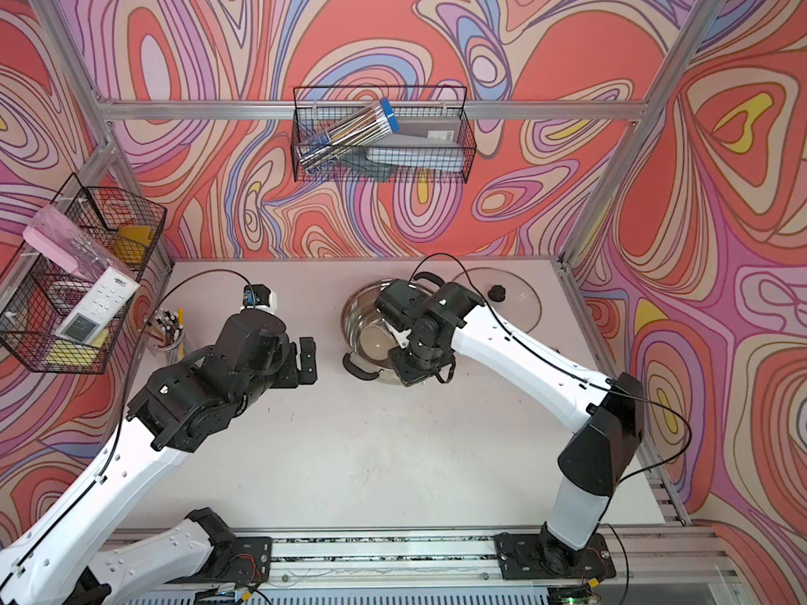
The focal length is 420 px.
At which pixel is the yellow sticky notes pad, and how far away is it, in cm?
(69, 353), 66.0 cm
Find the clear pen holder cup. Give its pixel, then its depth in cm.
(163, 327), 86.1 cm
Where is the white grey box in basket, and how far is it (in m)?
(417, 142), 0.901 m
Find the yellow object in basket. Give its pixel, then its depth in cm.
(130, 245), 79.5 cm
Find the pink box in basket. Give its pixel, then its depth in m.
(62, 238), 0.720 m
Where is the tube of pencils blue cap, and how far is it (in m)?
(357, 131), 0.800 m
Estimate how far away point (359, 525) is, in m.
0.80
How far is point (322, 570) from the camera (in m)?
0.74
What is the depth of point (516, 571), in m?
0.73
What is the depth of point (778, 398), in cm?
65.3
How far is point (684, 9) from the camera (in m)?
0.79
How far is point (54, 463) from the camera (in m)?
0.80
